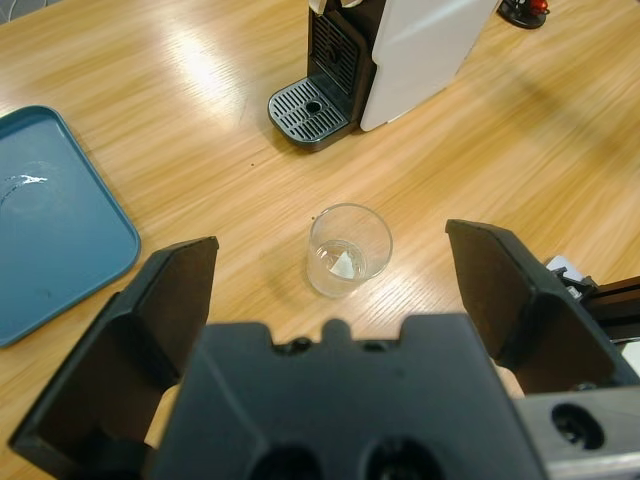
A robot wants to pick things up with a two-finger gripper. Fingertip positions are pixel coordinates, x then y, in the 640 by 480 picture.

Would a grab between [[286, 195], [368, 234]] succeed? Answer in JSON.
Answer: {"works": false, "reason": "finger_hits_object"}

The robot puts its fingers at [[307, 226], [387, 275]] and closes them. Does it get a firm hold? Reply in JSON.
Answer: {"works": true}

